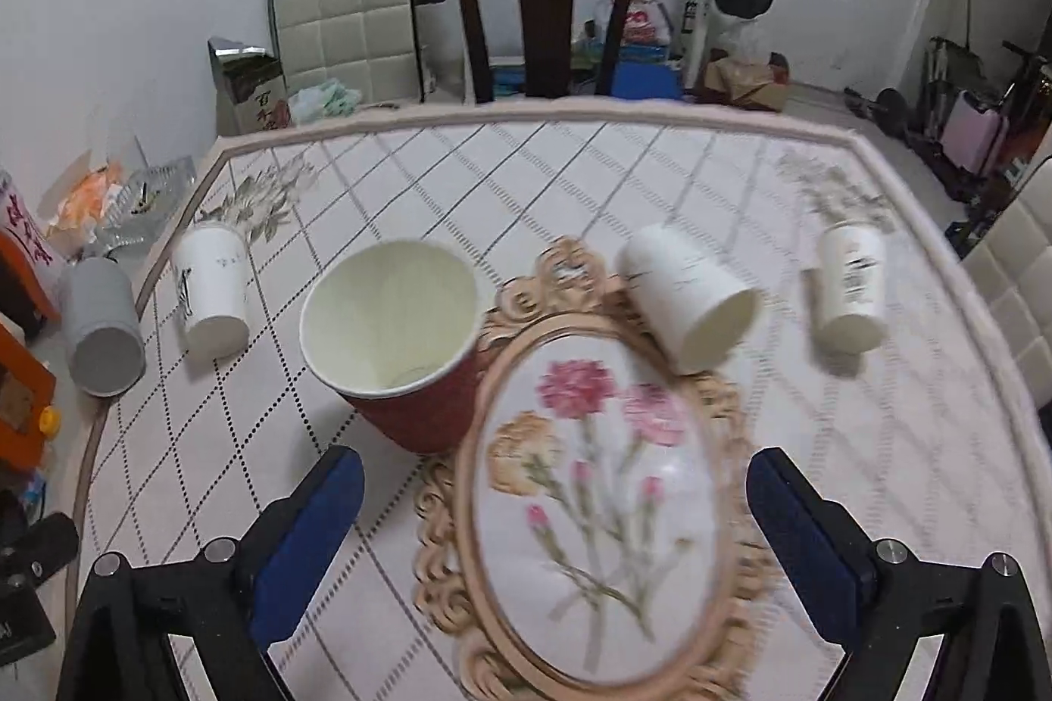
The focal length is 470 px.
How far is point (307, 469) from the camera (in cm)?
25.0
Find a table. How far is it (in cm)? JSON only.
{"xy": [934, 486], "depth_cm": 24.6}
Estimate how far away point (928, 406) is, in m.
0.287
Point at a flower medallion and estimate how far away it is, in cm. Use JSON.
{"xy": [595, 522], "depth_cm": 24.3}
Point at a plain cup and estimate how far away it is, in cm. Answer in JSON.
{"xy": [690, 300], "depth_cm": 26.3}
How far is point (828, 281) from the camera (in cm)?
31.4
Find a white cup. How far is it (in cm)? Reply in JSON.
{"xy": [213, 288], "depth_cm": 26.7}
